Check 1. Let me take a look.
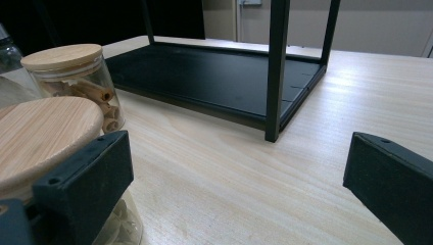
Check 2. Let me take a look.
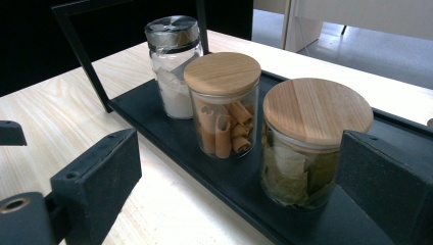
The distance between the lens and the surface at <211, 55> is 21.7 cm.
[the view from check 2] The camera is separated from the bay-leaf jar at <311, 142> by 12.8 cm.
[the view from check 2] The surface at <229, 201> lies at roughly 18.8 cm from the camera.
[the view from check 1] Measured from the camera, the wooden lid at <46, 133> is 6.0 cm away.
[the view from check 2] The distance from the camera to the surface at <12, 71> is 60.5 cm.
